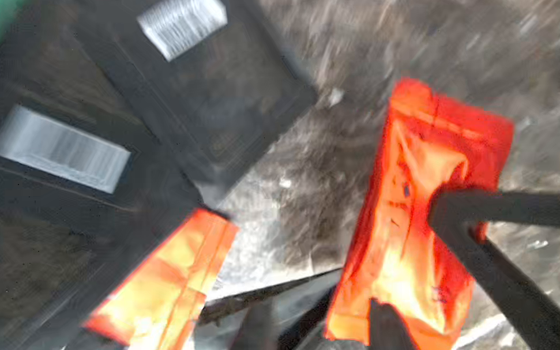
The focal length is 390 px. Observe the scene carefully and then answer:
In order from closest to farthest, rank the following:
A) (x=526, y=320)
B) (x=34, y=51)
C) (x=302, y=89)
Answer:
1. (x=526, y=320)
2. (x=34, y=51)
3. (x=302, y=89)

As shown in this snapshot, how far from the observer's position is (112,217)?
155 mm

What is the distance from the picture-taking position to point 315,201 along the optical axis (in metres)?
0.207

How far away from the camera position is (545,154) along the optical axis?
0.262 m

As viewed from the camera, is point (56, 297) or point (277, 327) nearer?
point (56, 297)

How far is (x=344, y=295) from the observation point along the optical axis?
168 millimetres

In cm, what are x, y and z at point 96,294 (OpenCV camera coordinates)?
(-6.3, 3.8, 15.5)

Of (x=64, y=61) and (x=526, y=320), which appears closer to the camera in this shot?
(x=526, y=320)

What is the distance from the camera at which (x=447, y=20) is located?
229 mm

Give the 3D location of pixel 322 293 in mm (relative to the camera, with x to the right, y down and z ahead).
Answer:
(23, 55, 209)

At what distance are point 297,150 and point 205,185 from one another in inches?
2.05

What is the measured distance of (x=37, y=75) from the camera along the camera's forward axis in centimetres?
14.6

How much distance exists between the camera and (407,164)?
0.151 meters

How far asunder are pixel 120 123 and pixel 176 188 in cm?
3.2

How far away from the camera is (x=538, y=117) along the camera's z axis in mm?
259

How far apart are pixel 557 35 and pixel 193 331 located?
0.306 metres

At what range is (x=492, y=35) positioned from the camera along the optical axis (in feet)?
0.792

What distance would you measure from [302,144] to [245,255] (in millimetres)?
57

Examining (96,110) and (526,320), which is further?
(96,110)

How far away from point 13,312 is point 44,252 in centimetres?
1.8

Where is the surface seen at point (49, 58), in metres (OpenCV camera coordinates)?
(-0.083, -0.041, 0.148)

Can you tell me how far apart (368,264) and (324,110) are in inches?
3.14

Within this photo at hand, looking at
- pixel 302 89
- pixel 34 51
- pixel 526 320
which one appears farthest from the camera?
pixel 302 89
